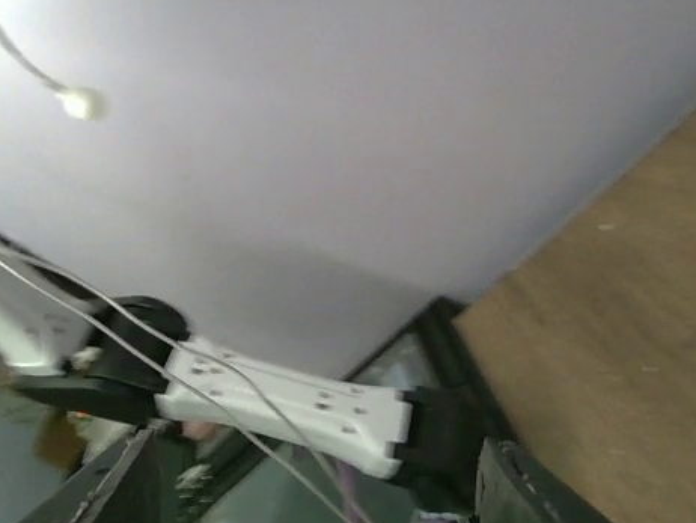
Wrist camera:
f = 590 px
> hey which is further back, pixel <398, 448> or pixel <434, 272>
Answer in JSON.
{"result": "pixel <434, 272>"}
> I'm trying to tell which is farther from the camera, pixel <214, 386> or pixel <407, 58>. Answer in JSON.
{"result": "pixel <407, 58>"}
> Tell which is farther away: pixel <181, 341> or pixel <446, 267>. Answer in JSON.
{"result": "pixel <446, 267>"}
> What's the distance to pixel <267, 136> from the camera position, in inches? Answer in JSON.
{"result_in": 26.2}
